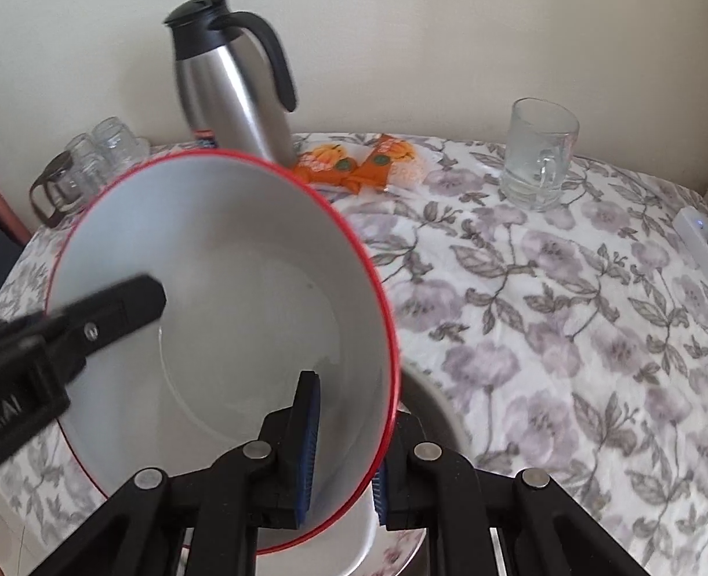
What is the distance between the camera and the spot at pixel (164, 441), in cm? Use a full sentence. Looking through the camera, the spot at pixel (164, 441) is about 12.3 cm away.
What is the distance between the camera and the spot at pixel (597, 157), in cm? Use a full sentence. Looking through the camera, the spot at pixel (597, 157) is about 45.5 cm away.
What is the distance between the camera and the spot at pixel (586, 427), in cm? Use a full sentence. Looking through the camera, the spot at pixel (586, 427) is about 25.0 cm away.
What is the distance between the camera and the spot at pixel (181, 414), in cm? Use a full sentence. Looking through the camera, the spot at pixel (181, 414) is about 13.3 cm away.
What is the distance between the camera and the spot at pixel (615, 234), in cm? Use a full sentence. Looking through the camera, the spot at pixel (615, 234) is about 35.3 cm away.
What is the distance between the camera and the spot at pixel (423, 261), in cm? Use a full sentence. Looking through the camera, the spot at pixel (423, 261) is about 37.0 cm away.
